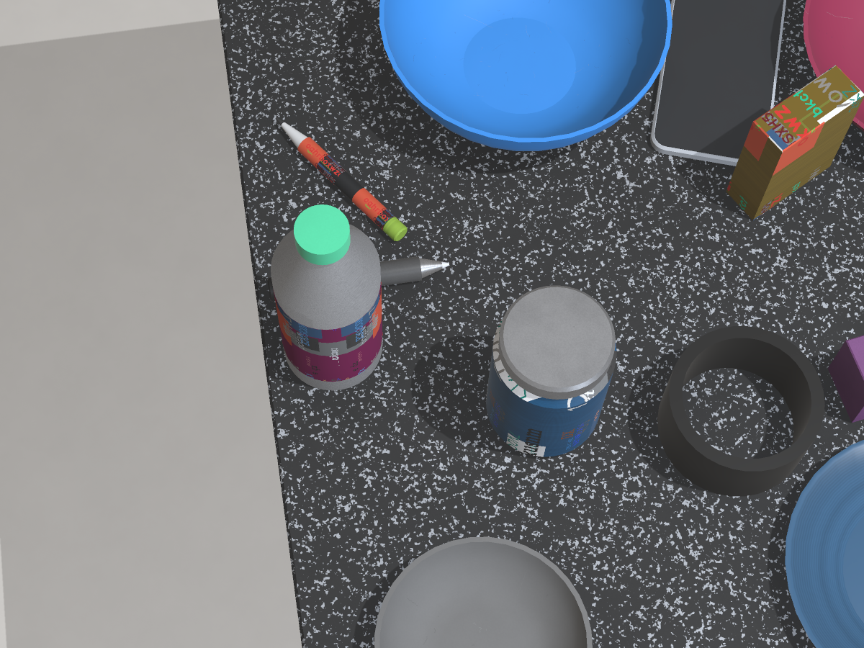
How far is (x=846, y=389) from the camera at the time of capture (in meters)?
1.001

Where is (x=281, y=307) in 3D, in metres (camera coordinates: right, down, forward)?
(-0.085, -0.009, 0.928)

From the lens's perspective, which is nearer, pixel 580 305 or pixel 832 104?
pixel 580 305

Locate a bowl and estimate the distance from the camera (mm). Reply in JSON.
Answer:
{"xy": [526, 64], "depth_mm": 1102}

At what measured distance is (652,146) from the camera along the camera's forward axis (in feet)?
3.547

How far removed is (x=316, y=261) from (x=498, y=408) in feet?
0.505

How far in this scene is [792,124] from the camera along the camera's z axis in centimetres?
98.6

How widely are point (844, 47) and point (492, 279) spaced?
0.965 ft

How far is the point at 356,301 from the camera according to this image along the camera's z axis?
2.981 ft

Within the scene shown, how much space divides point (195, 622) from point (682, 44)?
78.0cm

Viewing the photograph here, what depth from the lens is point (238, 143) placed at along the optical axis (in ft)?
3.540

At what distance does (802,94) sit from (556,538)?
12.09 inches

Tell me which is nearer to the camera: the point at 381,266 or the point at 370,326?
the point at 370,326

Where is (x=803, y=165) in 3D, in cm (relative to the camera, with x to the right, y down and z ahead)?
(23.5, -10.0, 103.5)

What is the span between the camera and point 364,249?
0.910 meters

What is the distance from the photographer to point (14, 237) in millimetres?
1739

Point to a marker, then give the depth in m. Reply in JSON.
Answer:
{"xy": [346, 183], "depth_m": 1.055}

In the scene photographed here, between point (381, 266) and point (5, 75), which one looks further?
point (5, 75)

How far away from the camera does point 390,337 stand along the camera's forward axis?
3.365ft
